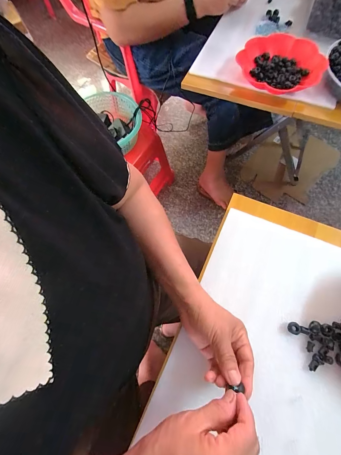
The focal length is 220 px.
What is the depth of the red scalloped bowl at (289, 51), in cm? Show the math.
Endpoints: (236, 61), (328, 61)
Physical size ≈ 23.0 cm
Size in pixels = 328 − 236 = 92 px
Distance from the camera = focal length × physical size / size in pixels = 220 × 23.0 / 92 = 55.0 cm
